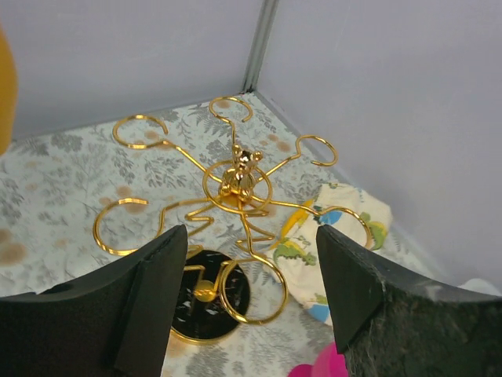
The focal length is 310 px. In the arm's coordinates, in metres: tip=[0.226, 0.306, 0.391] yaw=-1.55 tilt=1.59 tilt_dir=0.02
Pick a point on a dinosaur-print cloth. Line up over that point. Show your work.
Dinosaur-print cloth: at (295, 253)
Going straight down, the gripper lands: below the image
Gap right in the image ≈ 0.150 m
Gap up in the image ≈ 0.190 m
Image right, in the arm's axes = (cos(yaw), sin(yaw)) = (cos(-1.55), sin(-1.55)) = (0.021, -1.000)
Image up, in the arm's axes = (-sin(yaw), cos(yaw)) = (1.000, 0.021)
Move = gap right × image right + gap up × image up = 0.150 × (0.021, -1.000) + 0.190 × (1.000, 0.021) = (0.193, -0.146) m
Target = tip + move = (0.226, 0.306) + (0.193, -0.146) = (0.419, 0.160) m
Distance to move = √(0.193² + (-0.146)²) = 0.242 m
Lined up before the move (within 0.02 m)? 0.242 ≥ 0.02, so no
